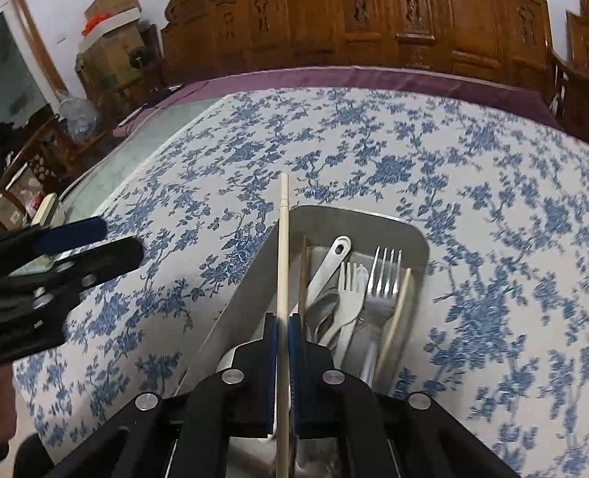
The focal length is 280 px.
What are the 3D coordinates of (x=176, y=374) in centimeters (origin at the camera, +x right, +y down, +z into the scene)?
(-10.5, 12.1, 21.0)

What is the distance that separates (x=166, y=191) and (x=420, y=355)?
40.9 cm

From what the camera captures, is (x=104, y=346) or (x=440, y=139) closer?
(x=104, y=346)

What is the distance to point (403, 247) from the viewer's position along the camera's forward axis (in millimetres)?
213

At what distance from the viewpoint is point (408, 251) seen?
0.21 metres

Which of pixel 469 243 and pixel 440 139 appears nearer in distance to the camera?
pixel 469 243

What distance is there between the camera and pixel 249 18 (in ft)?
3.47

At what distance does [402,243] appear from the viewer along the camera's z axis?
0.21m

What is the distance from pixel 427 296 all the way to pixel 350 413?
0.18 metres

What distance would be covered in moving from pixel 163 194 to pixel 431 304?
0.40 m

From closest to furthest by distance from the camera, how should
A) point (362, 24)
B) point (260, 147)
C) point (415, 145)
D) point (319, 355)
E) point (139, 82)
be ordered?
1. point (319, 355)
2. point (415, 145)
3. point (260, 147)
4. point (362, 24)
5. point (139, 82)

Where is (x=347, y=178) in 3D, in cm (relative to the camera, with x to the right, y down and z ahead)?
(6.5, -7.5, 33.0)

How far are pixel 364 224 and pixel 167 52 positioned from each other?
75.24 inches

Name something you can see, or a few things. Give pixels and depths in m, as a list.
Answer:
- silver tray [342, 221]: 0.232 m
- pale chopstick [283, 293]: 0.131 m

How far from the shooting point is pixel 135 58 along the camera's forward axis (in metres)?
1.18

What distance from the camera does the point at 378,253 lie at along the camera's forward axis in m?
0.23

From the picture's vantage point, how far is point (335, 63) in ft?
3.42

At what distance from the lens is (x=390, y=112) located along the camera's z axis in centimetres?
42.5
